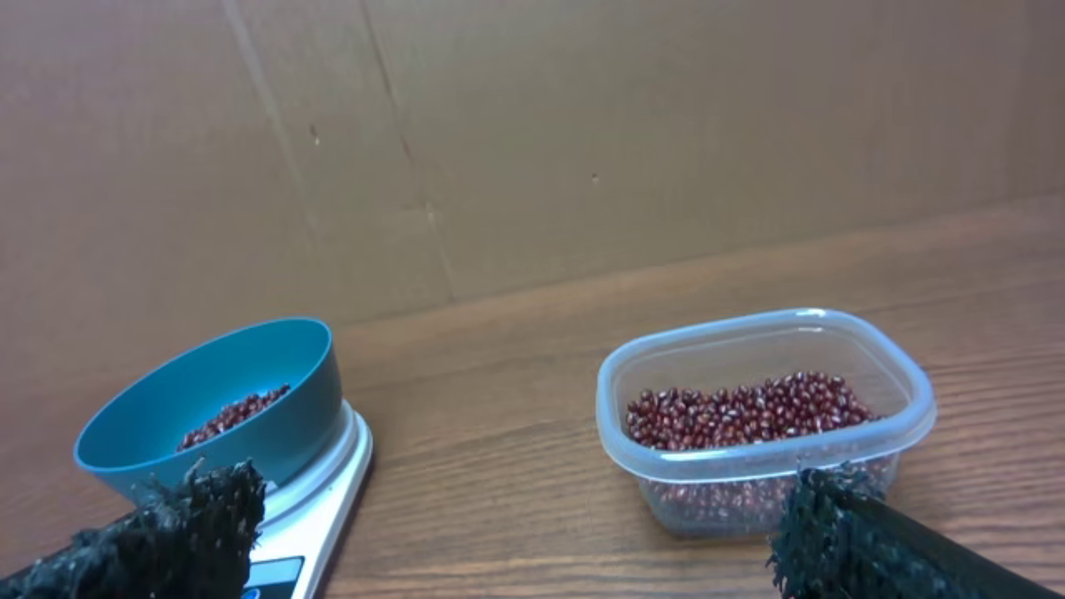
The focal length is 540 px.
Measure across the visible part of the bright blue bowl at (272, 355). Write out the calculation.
Actual size ≈ 16.5 cm
Edges: (81, 434), (340, 391)
Size in the image = √((340 − 81)² + (434 − 391)²) = 263 px
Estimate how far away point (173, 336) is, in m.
0.713
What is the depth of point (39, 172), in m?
0.634
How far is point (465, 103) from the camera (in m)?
0.564
